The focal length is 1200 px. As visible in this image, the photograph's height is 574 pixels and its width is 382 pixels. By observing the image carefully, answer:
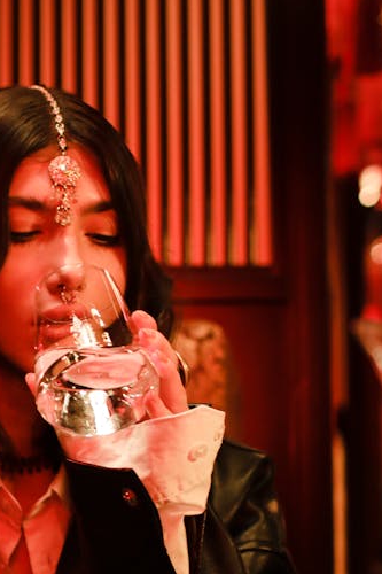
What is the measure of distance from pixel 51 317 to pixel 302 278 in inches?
50.2

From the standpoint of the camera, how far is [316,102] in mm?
2553

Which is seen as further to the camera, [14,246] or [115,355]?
[14,246]

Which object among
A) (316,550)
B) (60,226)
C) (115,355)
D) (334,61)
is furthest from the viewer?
(334,61)

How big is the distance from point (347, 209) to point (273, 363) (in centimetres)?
691

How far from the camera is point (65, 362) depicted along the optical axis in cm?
128

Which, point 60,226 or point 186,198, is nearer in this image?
point 60,226

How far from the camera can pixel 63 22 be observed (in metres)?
2.70

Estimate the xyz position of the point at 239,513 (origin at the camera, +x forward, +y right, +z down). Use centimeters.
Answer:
(162, 7, 31)

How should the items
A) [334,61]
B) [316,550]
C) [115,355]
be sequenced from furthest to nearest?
[334,61], [316,550], [115,355]

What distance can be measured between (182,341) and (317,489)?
545mm

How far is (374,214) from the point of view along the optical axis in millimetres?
11083

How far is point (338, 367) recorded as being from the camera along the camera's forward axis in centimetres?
398

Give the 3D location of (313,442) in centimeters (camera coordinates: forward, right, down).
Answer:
(243, 25, 31)

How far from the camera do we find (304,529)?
239 cm

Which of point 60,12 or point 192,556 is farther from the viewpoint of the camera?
point 60,12

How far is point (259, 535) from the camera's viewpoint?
1.61 meters

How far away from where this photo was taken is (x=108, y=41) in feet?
8.78

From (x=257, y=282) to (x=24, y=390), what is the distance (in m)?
0.93

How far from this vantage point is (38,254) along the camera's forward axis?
1.56 metres

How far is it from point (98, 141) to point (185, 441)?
522mm

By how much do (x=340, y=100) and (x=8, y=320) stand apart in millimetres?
4637

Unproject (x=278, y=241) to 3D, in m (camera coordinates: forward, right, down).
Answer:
(2.52, 0.18, -0.09)
